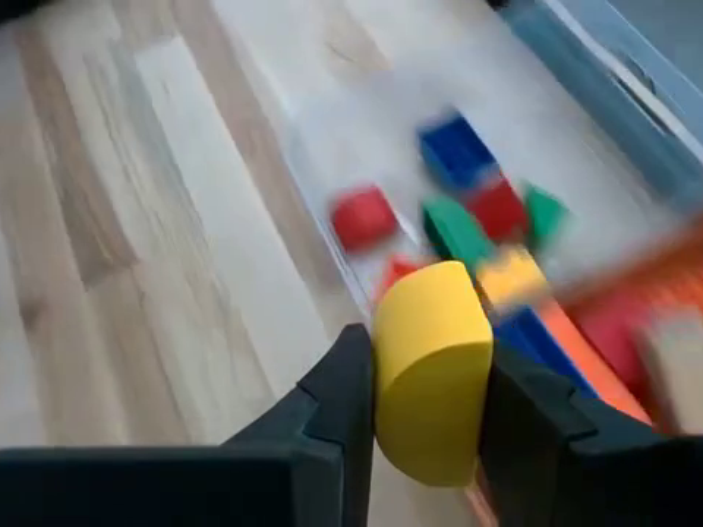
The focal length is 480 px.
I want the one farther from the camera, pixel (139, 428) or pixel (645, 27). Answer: pixel (645, 27)
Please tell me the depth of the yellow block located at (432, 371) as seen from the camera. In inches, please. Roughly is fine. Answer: ~3 in
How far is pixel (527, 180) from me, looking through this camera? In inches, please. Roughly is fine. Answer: ~12 in
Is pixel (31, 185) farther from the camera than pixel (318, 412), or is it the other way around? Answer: pixel (31, 185)
